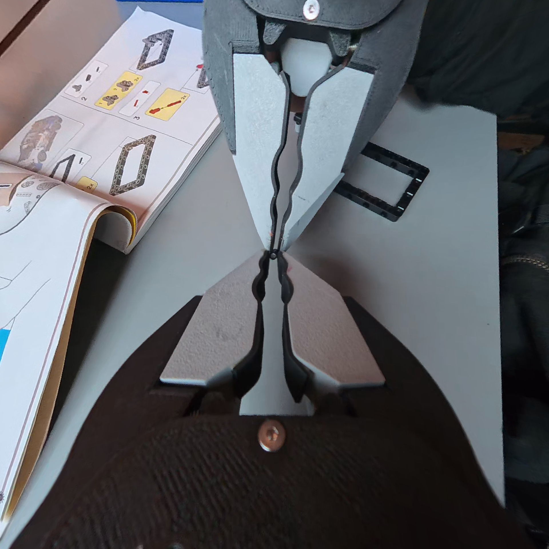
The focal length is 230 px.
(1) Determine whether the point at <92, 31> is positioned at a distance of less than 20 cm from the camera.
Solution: nope
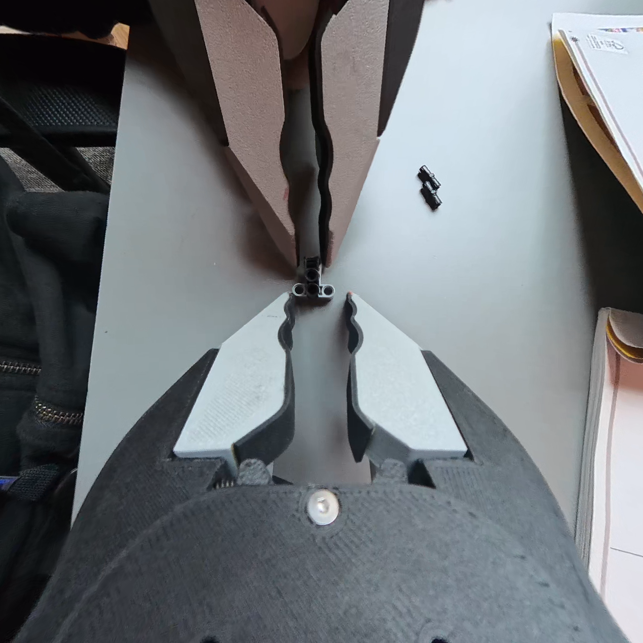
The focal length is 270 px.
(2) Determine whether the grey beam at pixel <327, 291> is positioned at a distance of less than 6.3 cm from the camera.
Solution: nope
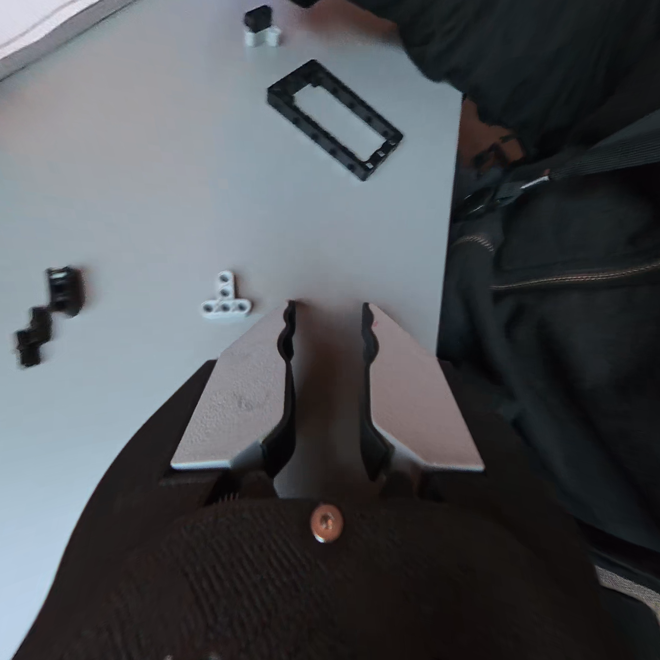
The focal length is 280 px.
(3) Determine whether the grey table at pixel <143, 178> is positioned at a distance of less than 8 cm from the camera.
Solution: nope
